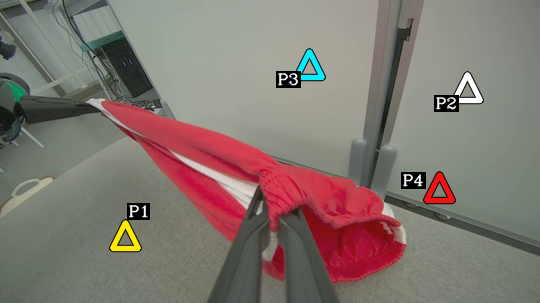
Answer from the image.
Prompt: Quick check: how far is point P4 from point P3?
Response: About 44.2 cm.

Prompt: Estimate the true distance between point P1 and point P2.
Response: About 60.0 cm.

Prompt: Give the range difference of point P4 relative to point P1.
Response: About 22.5 cm.

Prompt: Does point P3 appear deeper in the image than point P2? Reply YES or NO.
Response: YES.

